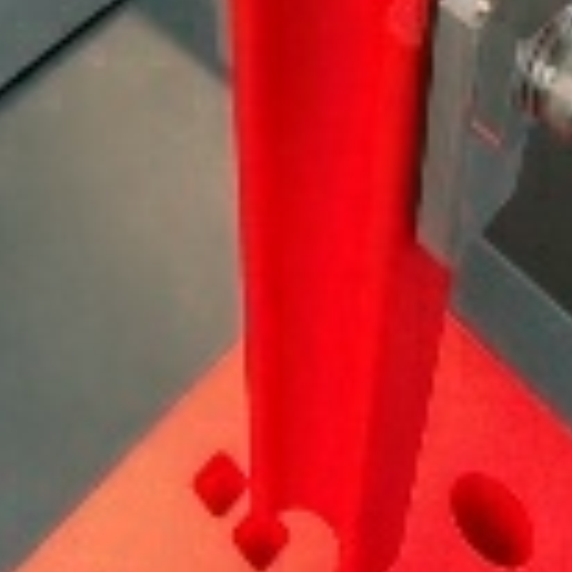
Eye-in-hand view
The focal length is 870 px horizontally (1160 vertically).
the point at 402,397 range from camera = 16.7 centimetres
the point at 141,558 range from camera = 34.1 centimetres
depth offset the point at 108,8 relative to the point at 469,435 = 20.5 centimetres
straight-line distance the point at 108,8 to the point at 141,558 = 31.9 centimetres
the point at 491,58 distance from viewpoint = 10.5 centimetres
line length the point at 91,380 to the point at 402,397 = 29.7 centimetres
